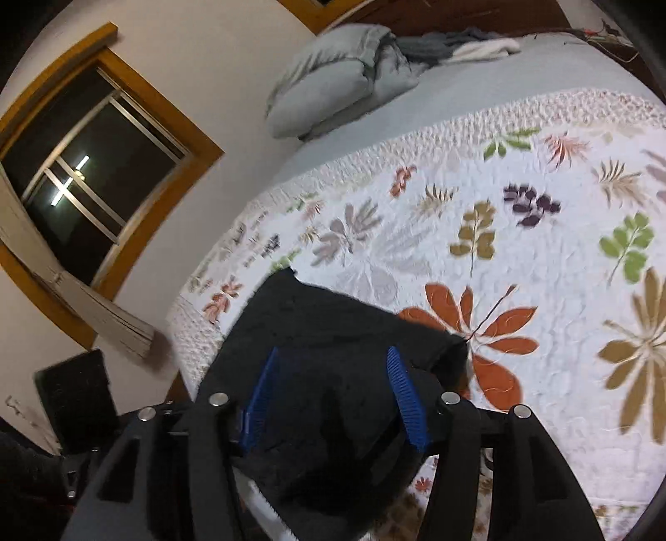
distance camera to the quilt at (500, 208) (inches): 9.4
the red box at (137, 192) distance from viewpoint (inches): No red box visible.
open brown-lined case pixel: Open brown-lined case not found.
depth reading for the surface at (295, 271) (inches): 20.0
